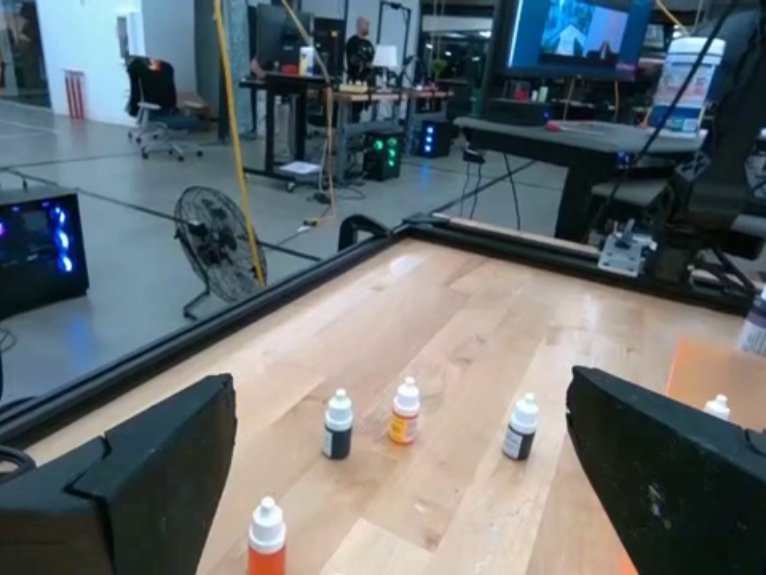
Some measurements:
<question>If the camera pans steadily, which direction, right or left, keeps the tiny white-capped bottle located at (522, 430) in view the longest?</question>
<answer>right</answer>
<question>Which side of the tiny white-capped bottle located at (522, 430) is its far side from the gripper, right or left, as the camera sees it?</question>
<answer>right</answer>
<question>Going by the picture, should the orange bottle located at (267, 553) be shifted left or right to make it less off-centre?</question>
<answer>right</answer>
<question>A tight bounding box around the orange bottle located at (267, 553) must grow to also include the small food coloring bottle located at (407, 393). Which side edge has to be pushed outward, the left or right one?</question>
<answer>right</answer>
